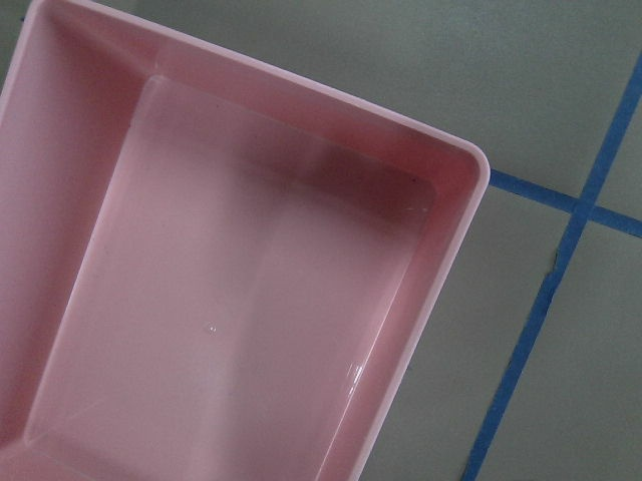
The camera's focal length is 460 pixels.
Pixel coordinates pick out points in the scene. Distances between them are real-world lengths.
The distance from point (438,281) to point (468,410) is 0.15 m.
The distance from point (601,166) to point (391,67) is 0.15 m.
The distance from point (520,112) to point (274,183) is 0.17 m.
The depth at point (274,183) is 0.32 m.
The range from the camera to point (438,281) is 0.21 m.
